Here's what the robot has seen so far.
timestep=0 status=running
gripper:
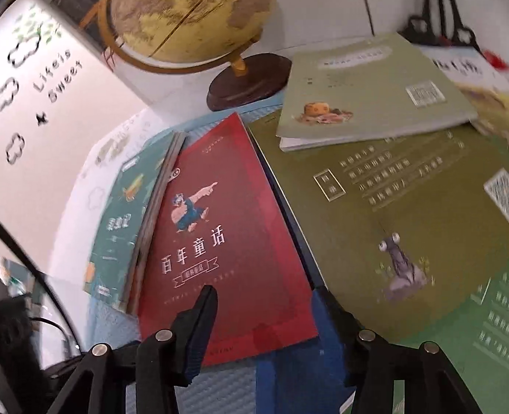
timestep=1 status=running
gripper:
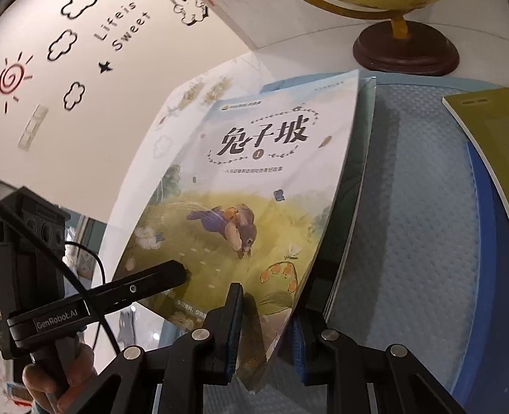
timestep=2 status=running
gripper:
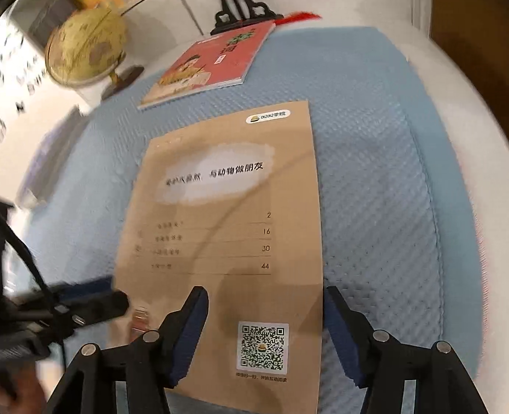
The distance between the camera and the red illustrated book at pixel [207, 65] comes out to 0.249m.
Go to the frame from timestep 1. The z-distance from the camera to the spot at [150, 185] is 0.396m.
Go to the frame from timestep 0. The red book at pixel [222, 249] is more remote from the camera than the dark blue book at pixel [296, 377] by 0.065m.
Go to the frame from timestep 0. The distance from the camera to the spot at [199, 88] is 0.366m.
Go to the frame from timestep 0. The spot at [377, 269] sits 0.102m from the camera.
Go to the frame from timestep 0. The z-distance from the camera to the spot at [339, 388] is 0.089m.
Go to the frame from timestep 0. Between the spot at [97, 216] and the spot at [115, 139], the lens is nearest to the spot at [97, 216].
